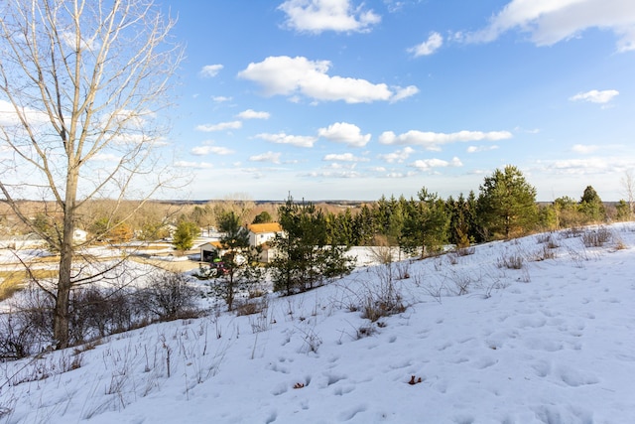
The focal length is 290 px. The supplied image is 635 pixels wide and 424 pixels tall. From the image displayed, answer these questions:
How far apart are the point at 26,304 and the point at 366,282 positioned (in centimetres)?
1576

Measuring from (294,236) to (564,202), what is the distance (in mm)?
46494

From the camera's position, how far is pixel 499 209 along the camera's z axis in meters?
21.2

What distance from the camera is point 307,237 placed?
11.7 metres

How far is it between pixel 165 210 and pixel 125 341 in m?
2.82

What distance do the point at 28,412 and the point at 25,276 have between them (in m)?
5.08

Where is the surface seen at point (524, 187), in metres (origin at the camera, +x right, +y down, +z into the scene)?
(15.72, -1.89, 22.34)

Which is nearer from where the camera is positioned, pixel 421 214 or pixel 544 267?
pixel 544 267

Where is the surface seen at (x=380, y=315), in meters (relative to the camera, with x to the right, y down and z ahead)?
(0.98, 1.61, 4.57)

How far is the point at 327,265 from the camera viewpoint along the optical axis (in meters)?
12.5

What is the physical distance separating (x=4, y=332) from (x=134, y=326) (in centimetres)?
449

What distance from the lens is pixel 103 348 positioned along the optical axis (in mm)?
5402

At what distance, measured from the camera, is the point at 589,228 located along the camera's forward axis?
375 inches

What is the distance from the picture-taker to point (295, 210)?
41.7ft

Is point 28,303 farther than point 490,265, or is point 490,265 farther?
point 28,303

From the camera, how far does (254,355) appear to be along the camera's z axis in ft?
12.8

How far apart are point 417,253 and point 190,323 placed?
18.1 m

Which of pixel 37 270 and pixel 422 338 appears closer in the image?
pixel 422 338

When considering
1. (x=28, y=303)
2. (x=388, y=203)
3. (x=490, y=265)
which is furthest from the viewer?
(x=388, y=203)

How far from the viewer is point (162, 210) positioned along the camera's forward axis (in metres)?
6.85

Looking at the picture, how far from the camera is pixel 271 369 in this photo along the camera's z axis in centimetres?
345

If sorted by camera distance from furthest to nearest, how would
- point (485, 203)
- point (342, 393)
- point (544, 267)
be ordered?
point (485, 203) > point (544, 267) > point (342, 393)

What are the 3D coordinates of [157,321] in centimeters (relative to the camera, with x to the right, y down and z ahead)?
(-503, 343, 923)
